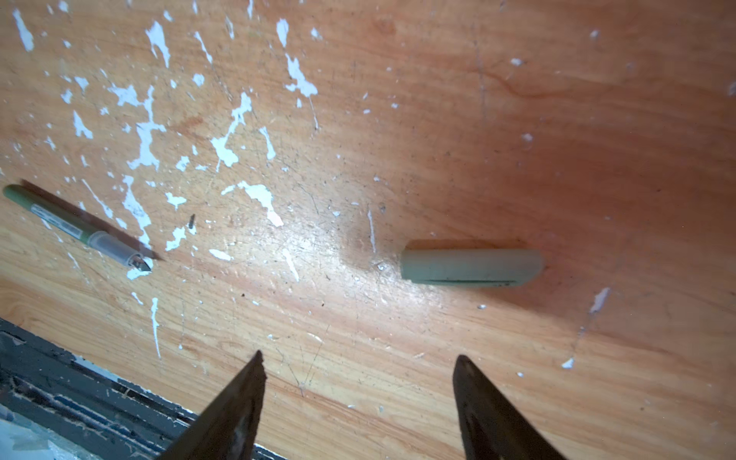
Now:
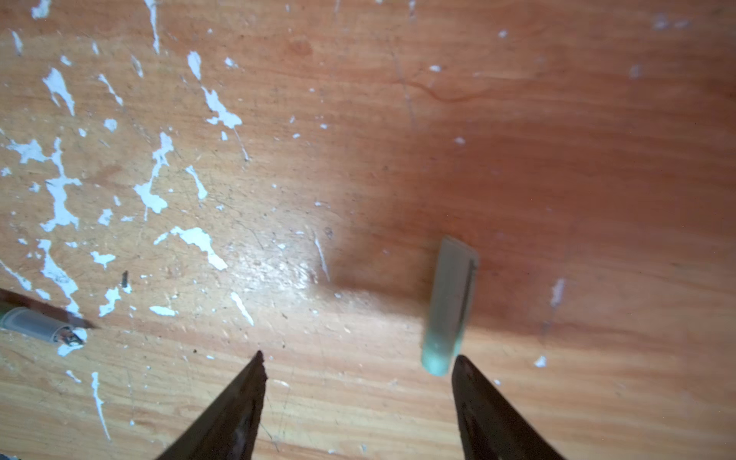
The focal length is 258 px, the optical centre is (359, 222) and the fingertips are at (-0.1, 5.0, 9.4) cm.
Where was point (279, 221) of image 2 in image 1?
[337, 190]
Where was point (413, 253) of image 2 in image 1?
[460, 239]
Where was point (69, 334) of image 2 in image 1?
[140, 261]
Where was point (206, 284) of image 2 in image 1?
[262, 237]
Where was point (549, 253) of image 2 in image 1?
[598, 261]
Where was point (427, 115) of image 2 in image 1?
[499, 107]
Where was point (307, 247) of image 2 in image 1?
[359, 217]
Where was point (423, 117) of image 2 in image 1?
[494, 109]
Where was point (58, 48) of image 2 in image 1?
[162, 4]
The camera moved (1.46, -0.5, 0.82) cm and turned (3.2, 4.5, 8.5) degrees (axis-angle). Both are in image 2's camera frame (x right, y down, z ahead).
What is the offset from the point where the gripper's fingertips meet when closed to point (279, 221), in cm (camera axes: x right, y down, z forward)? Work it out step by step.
Match in image 1: (337, 190)
Lens distortion: small
With the camera's turn undone = (337, 190) rotated by (-3.2, -4.5, -8.5) degrees = (313, 209)
Parallax in x = 313 - 279 = 34 px
Pixels from centre = 313 - 359 = -46 px
Depth = (focal length · move right - pixels from centre · move ahead) / parallax = (258 · 1.46 - (-46) · 0.82) / 34 = (376.68 - (-37.72)) / 34 = 414.4 / 34 = 12.2 cm
Right of the camera = (x - centre x) · depth / focal length = (279 - 359) · 12.2 / 258 = -3.8 cm
Down from the camera = (y - centre y) · depth / focal length = (221 - 222) · 12.2 / 258 = 0.0 cm
Offset = (right, down, depth) - fingertips = (-3.8, 0.0, 12.2) - (-0.1, 5.0, 9.4) = (-3.7, -5.0, 2.8) cm
Between the fingers? no
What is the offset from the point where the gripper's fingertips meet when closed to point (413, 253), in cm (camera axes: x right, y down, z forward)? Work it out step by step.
Match in image 1: (460, 239)
Lens distortion: small
With the camera's turn undone = (460, 239) rotated by (-3.2, -4.5, -8.5) degrees = (440, 240)
Parallax in x = 440 - 413 = 27 px
Pixels from centre = 440 - 359 = 81 px
Depth = (focal length · move right - pixels from centre · move ahead) / parallax = (258 · 1.46 - 81 · 0.82) / 27 = (376.68 - 66.42) / 27 = 310.26 / 27 = 11.5 cm
Right of the camera = (x - centre x) · depth / focal length = (413 - 359) · 11.5 / 258 = 2.4 cm
Down from the camera = (y - centre y) · depth / focal length = (253 - 222) · 11.5 / 258 = 1.4 cm
Offset = (right, down, depth) - fingertips = (2.4, 1.4, 11.5) - (-0.1, 5.0, 9.4) = (2.5, -3.6, 2.1) cm
Between the fingers? no
